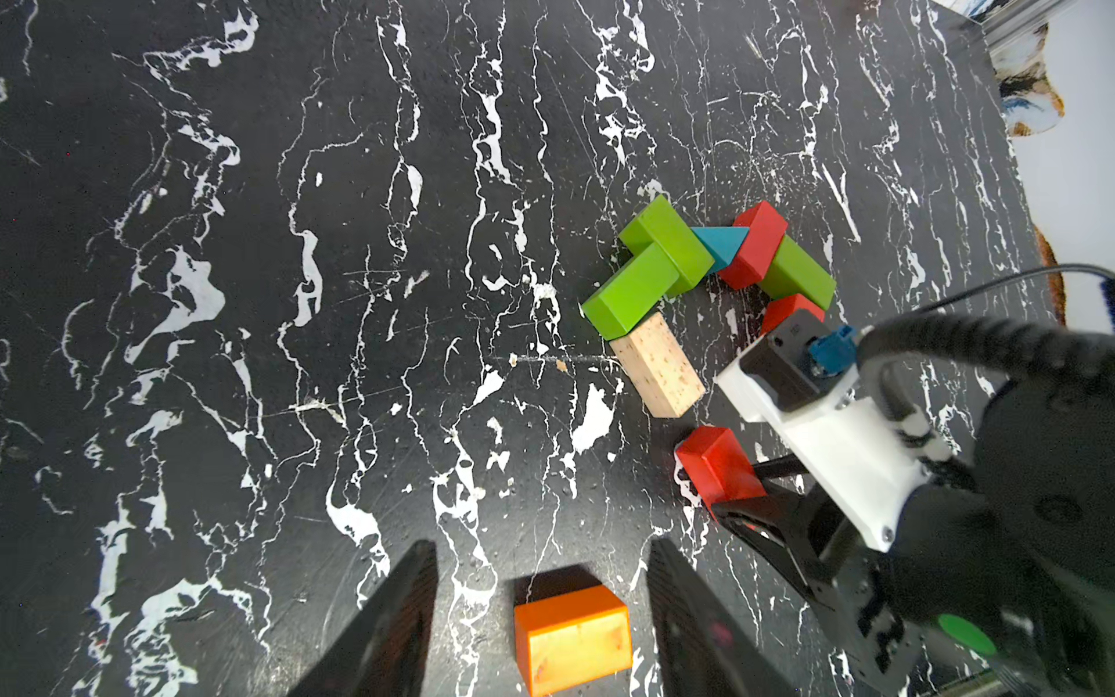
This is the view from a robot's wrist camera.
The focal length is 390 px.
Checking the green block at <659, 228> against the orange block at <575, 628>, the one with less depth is the orange block.
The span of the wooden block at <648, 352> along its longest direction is 2 inches.
